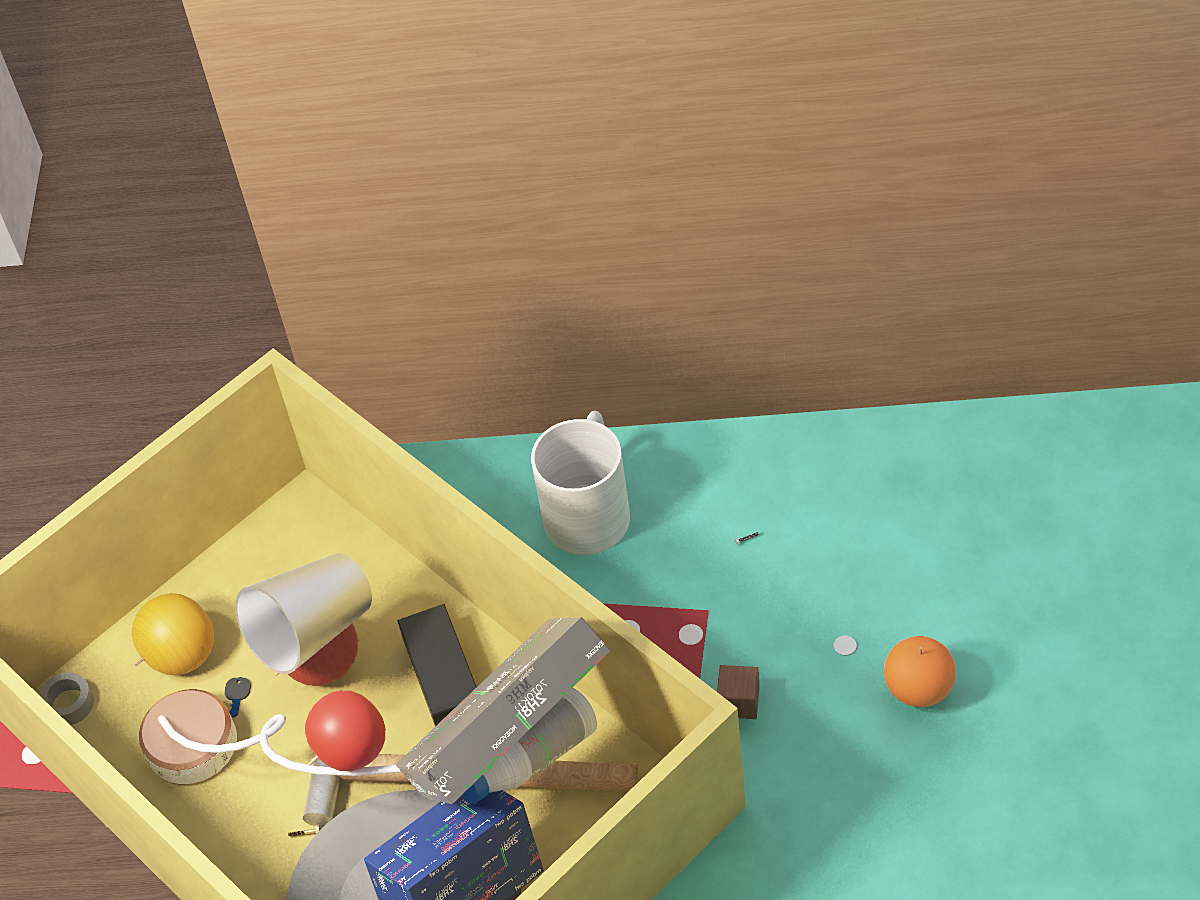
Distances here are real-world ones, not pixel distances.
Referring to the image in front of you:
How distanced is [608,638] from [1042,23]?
0.832 metres

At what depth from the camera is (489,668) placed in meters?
2.094

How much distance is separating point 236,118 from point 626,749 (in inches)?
32.29

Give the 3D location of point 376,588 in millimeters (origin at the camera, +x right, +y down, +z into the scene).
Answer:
(-216, 134, 2162)

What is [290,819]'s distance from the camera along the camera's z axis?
79.39 inches

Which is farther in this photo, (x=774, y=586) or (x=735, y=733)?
(x=774, y=586)

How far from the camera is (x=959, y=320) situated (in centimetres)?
266.3

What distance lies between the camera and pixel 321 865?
1.972 m

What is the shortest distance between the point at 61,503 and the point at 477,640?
3.855ft

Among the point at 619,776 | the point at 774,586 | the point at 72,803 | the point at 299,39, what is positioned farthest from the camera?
the point at 72,803

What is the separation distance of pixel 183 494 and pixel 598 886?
0.588m

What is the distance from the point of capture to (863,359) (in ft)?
8.910

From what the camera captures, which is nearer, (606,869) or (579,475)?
(606,869)

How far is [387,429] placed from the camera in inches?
110.23

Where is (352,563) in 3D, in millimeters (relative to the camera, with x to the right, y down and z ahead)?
(-223, 102, 2020)

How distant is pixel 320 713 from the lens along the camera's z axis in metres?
1.881

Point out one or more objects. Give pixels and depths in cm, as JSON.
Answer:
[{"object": "can", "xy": [194, 725], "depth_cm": 204.5}, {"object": "bottle", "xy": [538, 746], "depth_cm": 190.8}]

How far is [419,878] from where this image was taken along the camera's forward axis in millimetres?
1830
